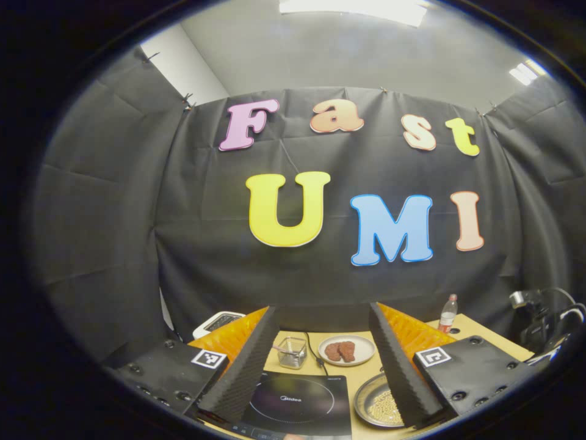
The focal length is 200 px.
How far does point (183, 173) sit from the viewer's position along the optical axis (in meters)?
0.931

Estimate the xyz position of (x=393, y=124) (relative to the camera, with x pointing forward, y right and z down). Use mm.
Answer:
(823, 515, -589)

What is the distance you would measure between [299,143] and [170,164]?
761 mm

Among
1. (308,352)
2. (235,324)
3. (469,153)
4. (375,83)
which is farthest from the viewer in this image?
(375,83)

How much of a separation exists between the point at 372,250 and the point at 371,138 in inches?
24.23

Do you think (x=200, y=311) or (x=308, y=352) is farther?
(x=200, y=311)

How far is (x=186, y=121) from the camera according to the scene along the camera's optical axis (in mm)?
994

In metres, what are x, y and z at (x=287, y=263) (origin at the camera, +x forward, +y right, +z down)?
(0.805, -0.027, 0.205)

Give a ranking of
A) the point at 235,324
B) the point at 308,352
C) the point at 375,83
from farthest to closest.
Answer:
the point at 375,83, the point at 308,352, the point at 235,324

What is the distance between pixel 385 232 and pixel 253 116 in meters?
0.994

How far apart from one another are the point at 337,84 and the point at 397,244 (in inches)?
102.86

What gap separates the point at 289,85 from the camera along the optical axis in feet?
7.273

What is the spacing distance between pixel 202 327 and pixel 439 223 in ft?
3.564

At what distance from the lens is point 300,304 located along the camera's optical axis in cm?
77.8

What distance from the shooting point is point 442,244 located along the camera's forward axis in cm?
70.3

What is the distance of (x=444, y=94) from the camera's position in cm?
153.4

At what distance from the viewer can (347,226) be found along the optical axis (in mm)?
794

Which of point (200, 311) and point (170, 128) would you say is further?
point (170, 128)

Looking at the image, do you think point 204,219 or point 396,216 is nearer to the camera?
point 396,216

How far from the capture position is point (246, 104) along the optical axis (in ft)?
3.177

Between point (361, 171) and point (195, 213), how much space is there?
2.701ft

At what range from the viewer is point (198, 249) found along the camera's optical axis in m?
0.854

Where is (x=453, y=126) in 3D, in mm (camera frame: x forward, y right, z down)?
(754, 949, -669)
